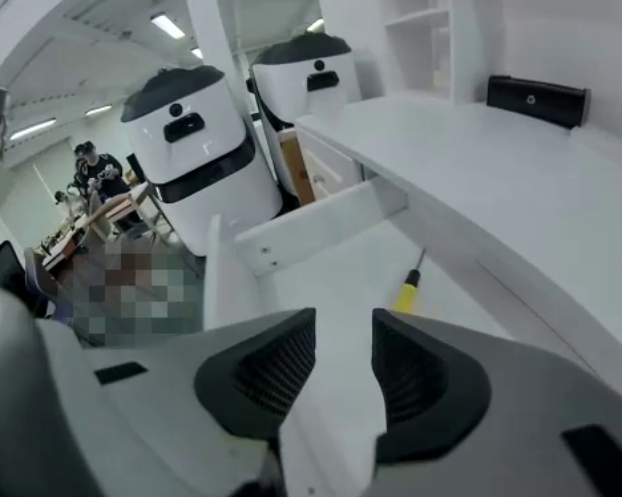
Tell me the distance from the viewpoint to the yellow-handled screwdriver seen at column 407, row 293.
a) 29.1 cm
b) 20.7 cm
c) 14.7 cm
b
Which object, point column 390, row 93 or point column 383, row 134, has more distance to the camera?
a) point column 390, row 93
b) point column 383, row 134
a
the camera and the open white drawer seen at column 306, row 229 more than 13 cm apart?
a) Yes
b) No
a
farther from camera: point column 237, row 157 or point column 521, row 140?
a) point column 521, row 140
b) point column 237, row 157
b
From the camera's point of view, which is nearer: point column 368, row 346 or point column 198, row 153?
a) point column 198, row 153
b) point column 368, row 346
b
